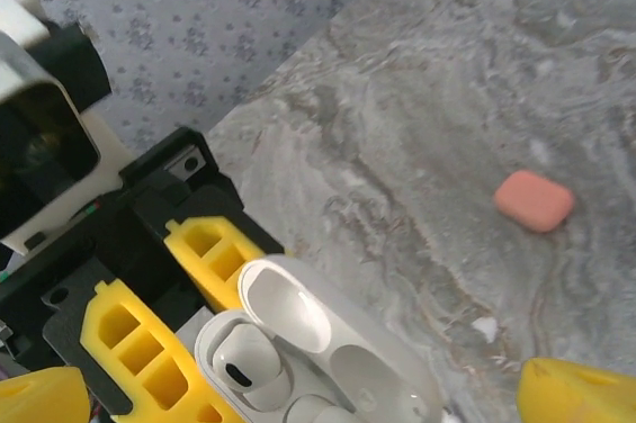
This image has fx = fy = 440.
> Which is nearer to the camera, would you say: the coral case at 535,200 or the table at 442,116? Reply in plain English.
Between the coral case at 535,200 and the table at 442,116, the one closer to the camera is the coral case.
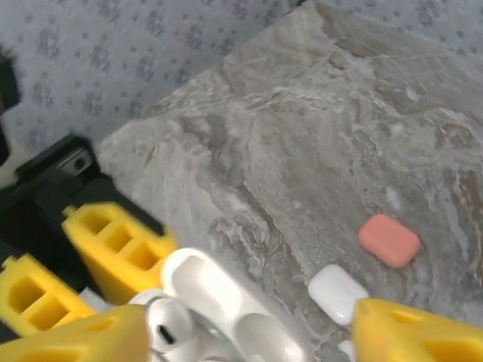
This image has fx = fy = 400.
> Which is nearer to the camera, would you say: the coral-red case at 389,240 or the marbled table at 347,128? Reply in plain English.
Between the coral-red case at 389,240 and the marbled table at 347,128, the one closer to the camera is the coral-red case.
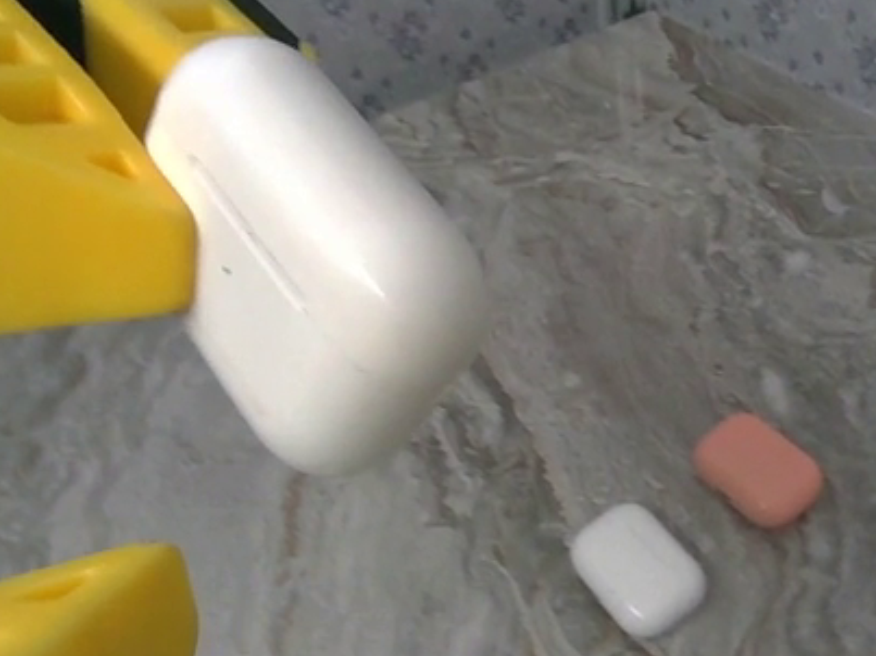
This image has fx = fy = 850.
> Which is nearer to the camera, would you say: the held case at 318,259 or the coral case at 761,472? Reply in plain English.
Between the held case at 318,259 and the coral case at 761,472, the one closer to the camera is the held case.
